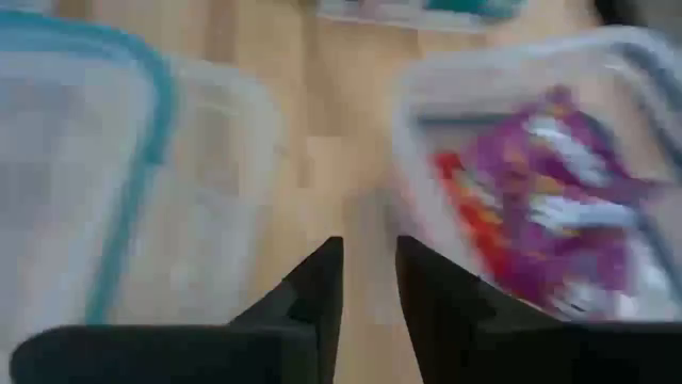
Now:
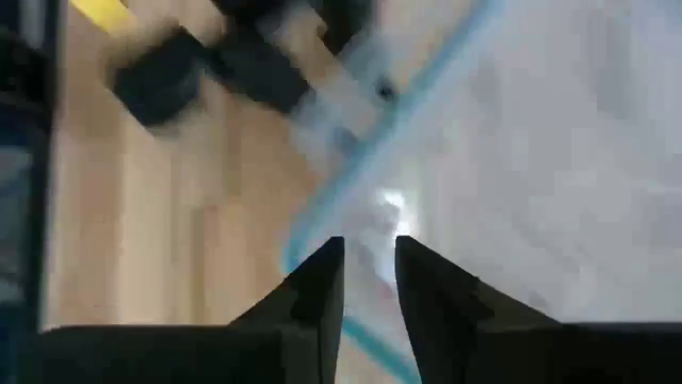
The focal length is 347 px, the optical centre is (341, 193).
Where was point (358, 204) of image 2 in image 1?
out of view
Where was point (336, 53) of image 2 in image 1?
moved
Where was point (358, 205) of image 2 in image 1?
out of view
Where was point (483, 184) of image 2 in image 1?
out of view
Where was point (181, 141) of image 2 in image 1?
out of view
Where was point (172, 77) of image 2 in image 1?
moved
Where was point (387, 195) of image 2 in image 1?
out of view
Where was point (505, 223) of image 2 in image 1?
out of view
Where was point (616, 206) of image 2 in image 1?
out of view
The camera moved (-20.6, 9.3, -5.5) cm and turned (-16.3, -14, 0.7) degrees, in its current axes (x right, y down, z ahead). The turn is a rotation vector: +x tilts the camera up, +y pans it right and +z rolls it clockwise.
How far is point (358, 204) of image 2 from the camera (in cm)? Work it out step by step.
Match in image 1: out of view, so can't triangulate
Depth by eye ≈ 23.5 cm
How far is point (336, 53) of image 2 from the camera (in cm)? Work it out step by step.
Match in image 1: it moved, so can't triangulate
Depth by eye ≈ 20.6 cm
